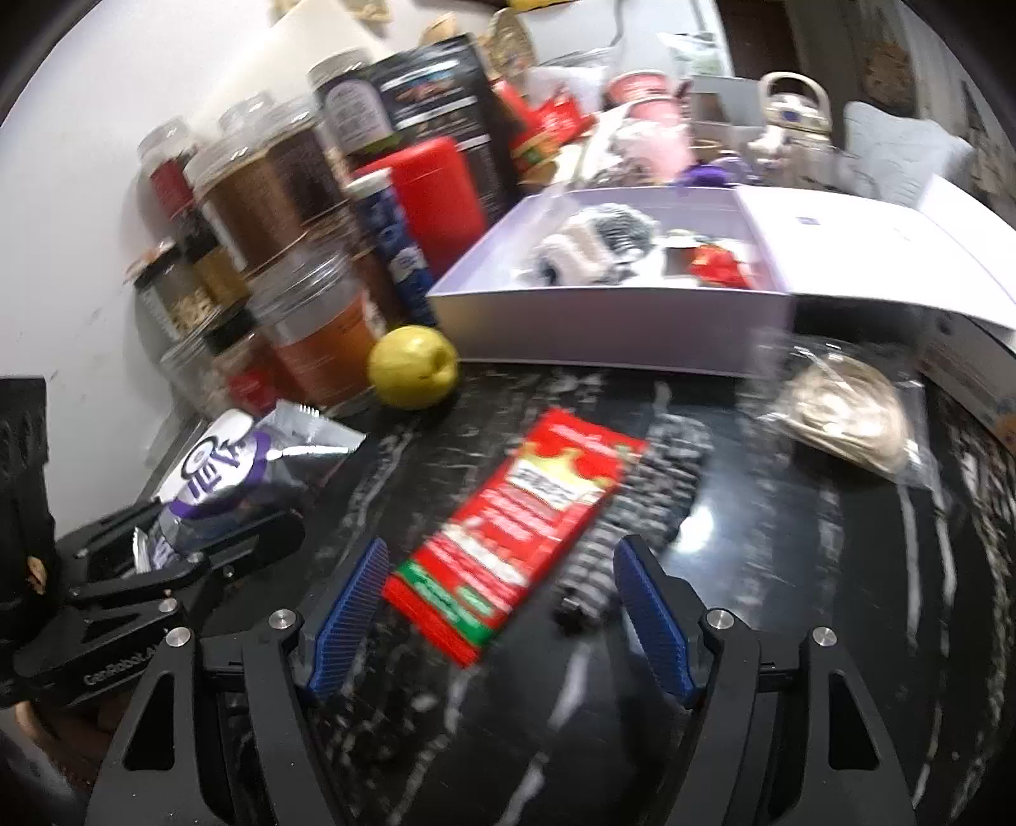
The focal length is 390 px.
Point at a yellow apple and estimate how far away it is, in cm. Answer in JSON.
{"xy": [414, 367], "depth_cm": 22.3}
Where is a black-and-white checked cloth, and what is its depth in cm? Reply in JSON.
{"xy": [642, 509], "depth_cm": 14.6}
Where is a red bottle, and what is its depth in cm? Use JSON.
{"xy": [439, 204], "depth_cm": 28.5}
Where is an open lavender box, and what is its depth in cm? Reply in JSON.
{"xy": [610, 318], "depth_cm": 20.8}
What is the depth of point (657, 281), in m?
0.284
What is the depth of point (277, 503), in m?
0.133
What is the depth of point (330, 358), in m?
0.247
